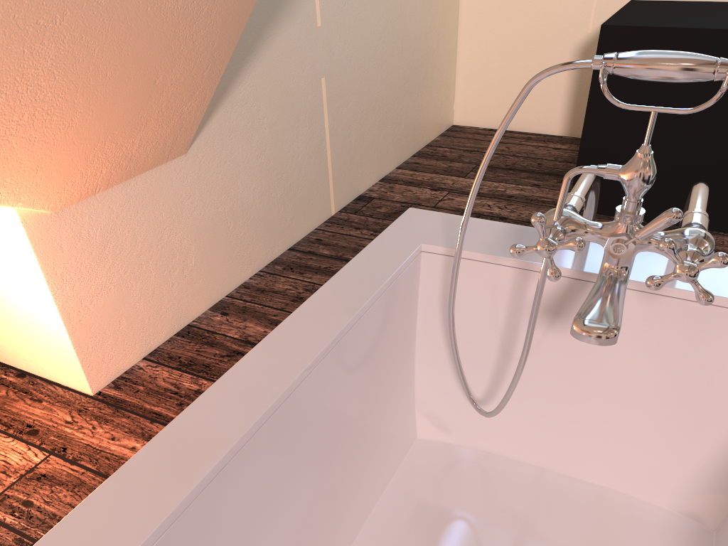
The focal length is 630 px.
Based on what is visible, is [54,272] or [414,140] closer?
[54,272]

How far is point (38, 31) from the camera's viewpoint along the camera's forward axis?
105 centimetres

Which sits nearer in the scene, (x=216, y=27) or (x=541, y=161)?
(x=216, y=27)

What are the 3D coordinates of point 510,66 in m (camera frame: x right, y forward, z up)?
(0.87, 3.71, 1.37)

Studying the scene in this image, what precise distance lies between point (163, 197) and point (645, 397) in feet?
4.72

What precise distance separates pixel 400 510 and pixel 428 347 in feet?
0.98

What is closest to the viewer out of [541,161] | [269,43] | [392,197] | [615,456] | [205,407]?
[205,407]

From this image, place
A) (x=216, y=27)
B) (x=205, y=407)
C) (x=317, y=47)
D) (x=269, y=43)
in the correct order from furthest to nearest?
(x=317, y=47), (x=269, y=43), (x=216, y=27), (x=205, y=407)

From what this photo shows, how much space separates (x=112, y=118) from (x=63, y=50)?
0.31 m

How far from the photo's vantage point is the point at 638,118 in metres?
2.51

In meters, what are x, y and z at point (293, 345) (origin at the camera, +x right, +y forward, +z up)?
(-0.10, 0.87, -0.07)

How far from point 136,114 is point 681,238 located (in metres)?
1.25

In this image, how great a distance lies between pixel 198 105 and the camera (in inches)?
68.5

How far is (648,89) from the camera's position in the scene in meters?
2.44

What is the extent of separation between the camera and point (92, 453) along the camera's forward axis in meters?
1.64

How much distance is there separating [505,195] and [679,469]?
212cm

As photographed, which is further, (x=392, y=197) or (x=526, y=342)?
(x=392, y=197)

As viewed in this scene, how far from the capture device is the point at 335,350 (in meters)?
0.89

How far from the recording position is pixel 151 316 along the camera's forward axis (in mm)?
1968

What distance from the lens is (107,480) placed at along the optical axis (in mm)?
673

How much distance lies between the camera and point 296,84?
2.38 m

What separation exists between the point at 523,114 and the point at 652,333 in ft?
10.2

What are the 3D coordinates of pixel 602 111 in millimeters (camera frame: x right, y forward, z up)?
(970, 2562, 757)
